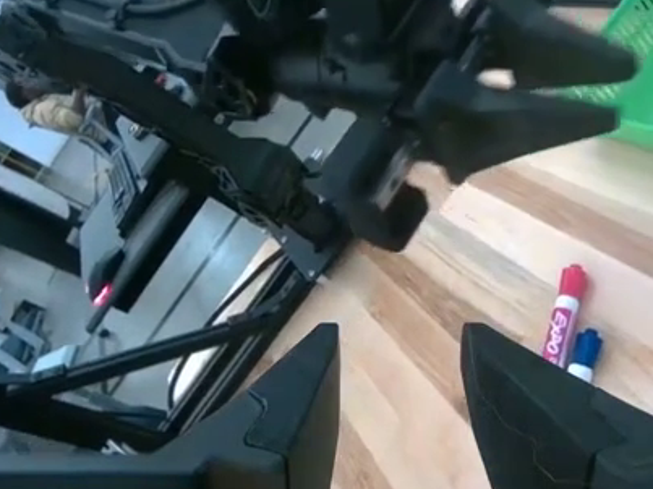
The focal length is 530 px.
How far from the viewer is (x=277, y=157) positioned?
59.2 cm

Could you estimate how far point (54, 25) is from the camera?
0.42 m

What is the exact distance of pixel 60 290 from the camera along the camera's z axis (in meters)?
4.00

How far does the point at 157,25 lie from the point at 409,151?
0.23 m

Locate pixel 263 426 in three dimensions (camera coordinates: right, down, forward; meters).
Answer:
(-0.008, 0.022, 0.064)

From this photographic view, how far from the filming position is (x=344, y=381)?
55.3 cm

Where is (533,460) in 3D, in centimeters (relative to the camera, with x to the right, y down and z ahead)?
(2.9, 3.0, 7.1)

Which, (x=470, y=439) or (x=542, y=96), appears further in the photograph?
(x=470, y=439)

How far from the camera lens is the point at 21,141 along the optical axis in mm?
4582

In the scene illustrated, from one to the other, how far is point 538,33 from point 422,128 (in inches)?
2.70

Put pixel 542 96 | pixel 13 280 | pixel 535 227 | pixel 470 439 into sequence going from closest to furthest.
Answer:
1. pixel 542 96
2. pixel 470 439
3. pixel 535 227
4. pixel 13 280

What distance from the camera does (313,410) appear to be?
0.240ft

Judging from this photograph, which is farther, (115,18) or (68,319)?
(68,319)

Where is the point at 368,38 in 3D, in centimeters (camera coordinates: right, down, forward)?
(2.0, -9.7, 24.6)

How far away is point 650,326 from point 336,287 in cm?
35.7

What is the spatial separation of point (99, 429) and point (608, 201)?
0.61m

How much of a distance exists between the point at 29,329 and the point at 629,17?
13.294ft

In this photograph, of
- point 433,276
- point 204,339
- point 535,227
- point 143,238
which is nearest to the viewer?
point 535,227

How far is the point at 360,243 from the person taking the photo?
2.112ft

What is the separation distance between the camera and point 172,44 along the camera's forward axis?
1.193ft

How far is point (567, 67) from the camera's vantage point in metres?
0.23

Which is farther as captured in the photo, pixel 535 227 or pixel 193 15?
pixel 535 227

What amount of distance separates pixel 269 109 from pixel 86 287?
91.2 centimetres
